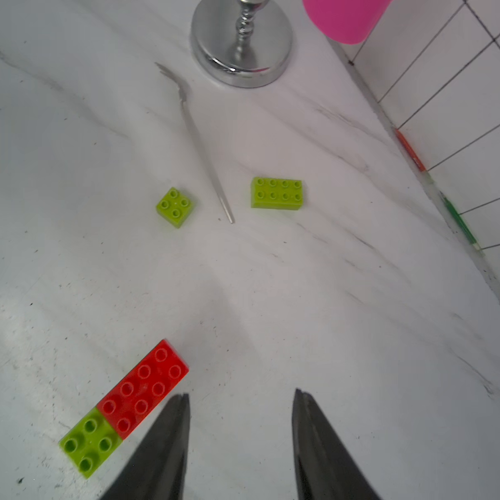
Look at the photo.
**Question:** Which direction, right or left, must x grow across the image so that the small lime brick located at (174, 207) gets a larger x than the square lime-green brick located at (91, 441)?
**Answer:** Right.

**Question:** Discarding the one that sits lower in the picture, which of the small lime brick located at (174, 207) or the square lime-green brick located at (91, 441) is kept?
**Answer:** The small lime brick.

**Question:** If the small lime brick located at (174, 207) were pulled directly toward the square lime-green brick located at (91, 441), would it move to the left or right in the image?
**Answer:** Left.

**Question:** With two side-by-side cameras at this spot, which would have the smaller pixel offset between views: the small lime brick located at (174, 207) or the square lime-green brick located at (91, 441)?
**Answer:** The small lime brick.

